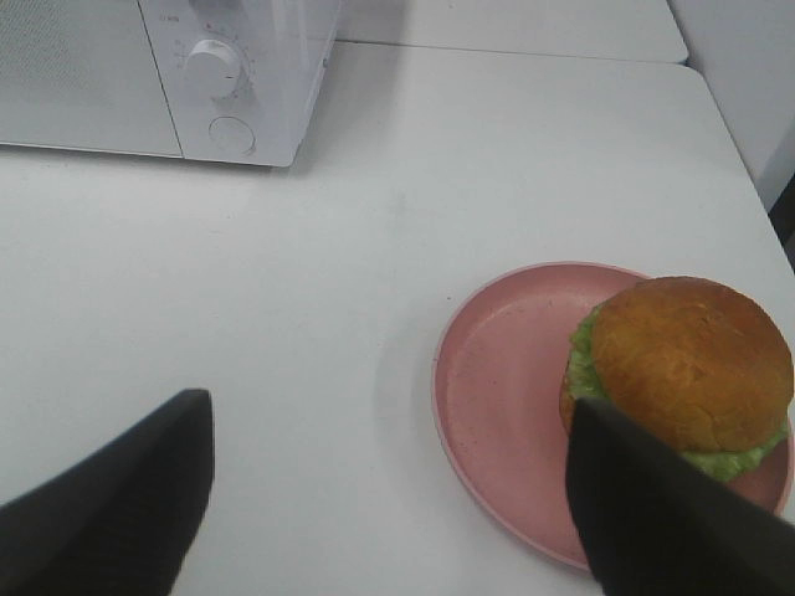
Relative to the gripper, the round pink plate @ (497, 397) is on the right.
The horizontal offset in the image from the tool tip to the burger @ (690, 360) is 14 cm to the right.
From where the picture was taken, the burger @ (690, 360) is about 30 cm away.
